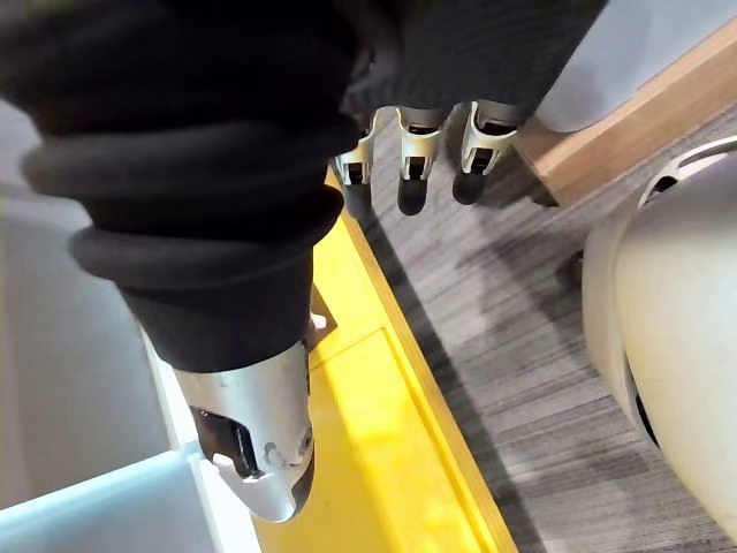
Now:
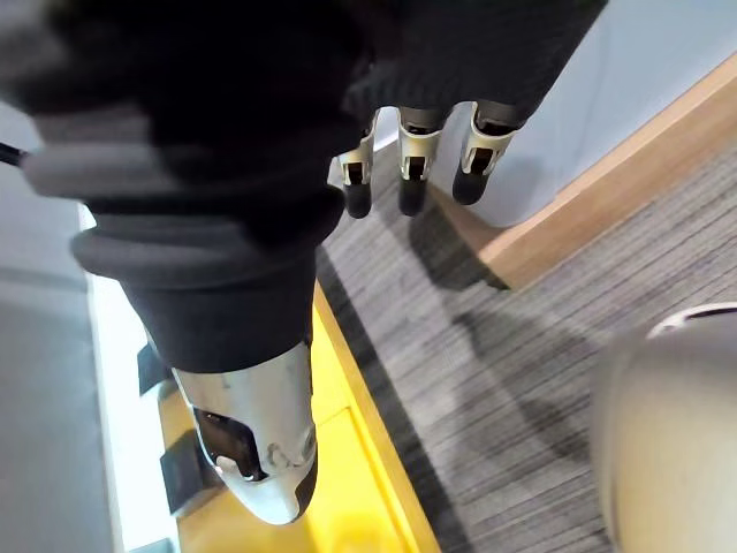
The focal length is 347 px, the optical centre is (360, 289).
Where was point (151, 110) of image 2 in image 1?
on the gripper
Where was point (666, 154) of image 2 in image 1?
out of view
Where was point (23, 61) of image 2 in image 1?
on the gripper
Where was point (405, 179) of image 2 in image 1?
on the gripper
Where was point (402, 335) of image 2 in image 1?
[434, 257]
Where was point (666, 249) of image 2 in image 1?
out of view
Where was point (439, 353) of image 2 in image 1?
[473, 274]
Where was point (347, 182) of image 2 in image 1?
on the gripper
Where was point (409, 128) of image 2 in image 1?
on the gripper
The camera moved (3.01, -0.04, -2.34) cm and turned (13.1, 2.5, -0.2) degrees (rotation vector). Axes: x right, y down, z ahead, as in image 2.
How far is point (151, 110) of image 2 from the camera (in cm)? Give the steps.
Same point in image 1: it moves with the camera, so can't triangulate
Depth ~ 4.1 cm
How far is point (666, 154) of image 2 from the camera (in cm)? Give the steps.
Same point in image 1: out of view, so can't triangulate
Depth ~ 46.8 cm
